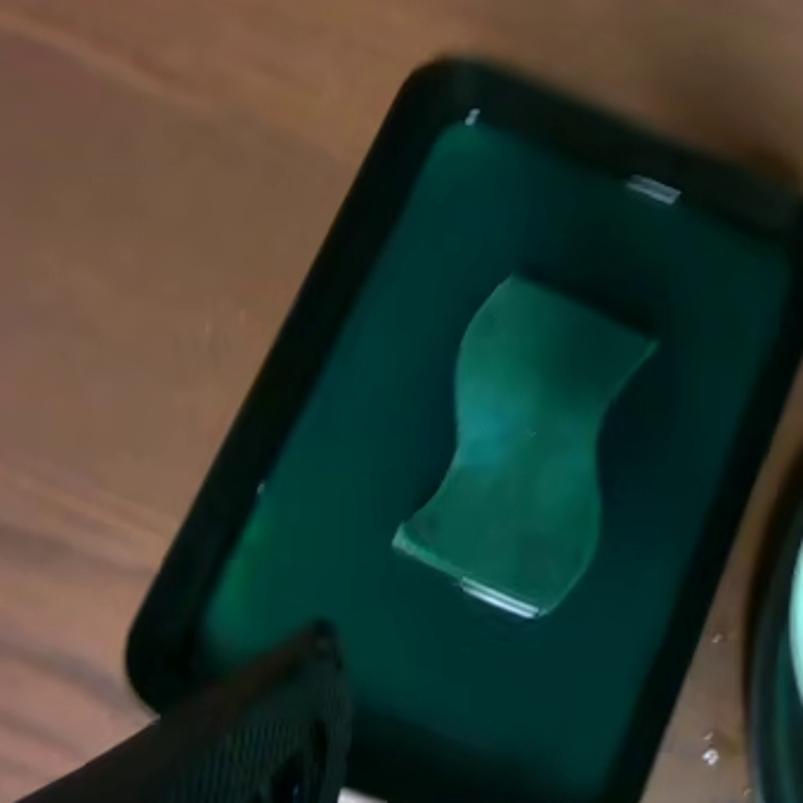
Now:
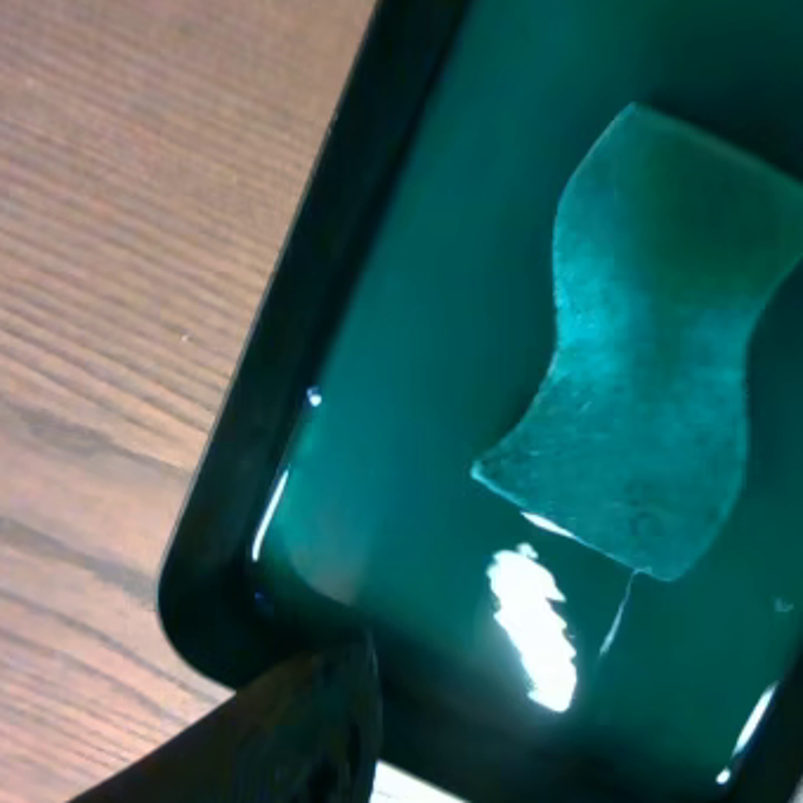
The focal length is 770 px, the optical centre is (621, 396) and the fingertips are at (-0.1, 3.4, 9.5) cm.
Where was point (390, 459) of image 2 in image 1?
[324, 539]
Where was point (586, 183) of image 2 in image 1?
[481, 327]
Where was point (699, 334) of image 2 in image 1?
[562, 429]
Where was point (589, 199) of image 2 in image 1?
[483, 338]
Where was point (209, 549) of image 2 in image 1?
[170, 616]
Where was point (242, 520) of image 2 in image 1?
[196, 595]
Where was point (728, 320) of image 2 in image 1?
[582, 418]
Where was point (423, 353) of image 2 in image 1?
[353, 456]
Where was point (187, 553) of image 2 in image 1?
[153, 616]
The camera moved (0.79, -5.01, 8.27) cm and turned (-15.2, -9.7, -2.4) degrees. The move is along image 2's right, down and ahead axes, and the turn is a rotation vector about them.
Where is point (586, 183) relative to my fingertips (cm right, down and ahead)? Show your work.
Match in image 1: (481, 327)
Lens distortion: small
Without the rotation = (481, 327) rotated by (15.2, 9.7, 2.4) degrees = (617, 110)
Parallax in y = 110 - 183 = -73 px
Pixels from centre = 110 - 396 = -286 px
Depth = (focal length * move down - pixels from centre * move ahead) / parallax = (770 * (-5.01) - (-286) * 8.27) / (-73) = (-3857.7 - (-2365.22)) / (-73) = -1492.48 / (-73) = 20.4 cm
Right of the camera = (x - centre x) * depth / focal length = (586 - 621) * 20.4 / 770 = -0.9 cm
Down from the camera = (y - centre y) * depth / focal length = (183 - 396) * 20.4 / 770 = -5.6 cm
From the fingertips = (right, down, depth) - fingertips = (-0.9, -5.6, 20.4) - (-0.1, 3.4, 9.5) = (-0.8, -9.0, 10.9) cm
Between the fingers? no
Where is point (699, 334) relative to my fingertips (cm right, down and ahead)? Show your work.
Match in image 1: (562, 429)
Lens distortion: small
Without the rotation = (562, 429) rotated by (15.2, 9.7, 2.4) degrees = (697, 221)
Parallax in y = 221 - 334 = -113 px
Pixels from centre = 221 - 396 = -175 px
Depth = (focal length * move down - pixels from centre * move ahead) / parallax = (770 * (-5.01) - (-175) * 8.27) / (-113) = (-3857.7 - (-1447.25)) / (-113) = -2410.45 / (-113) = 21.3 cm
Right of the camera = (x - centre x) * depth / focal length = (699 - 621) * 21.3 / 770 = 2.2 cm
Down from the camera = (y - centre y) * depth / focal length = (334 - 396) * 21.3 / 770 = -1.7 cm
From the fingertips = (right, down, depth) - fingertips = (2.2, -1.7, 21.3) - (-0.1, 3.4, 9.5) = (2.3, -5.1, 11.8) cm
Between the fingers? no
